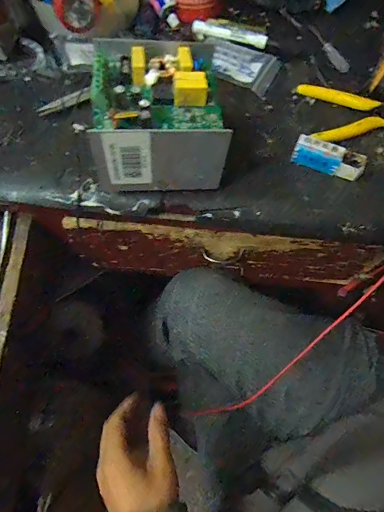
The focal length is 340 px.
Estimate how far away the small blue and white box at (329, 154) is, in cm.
34.4
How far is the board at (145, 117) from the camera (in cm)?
31.0
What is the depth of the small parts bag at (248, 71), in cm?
41.0
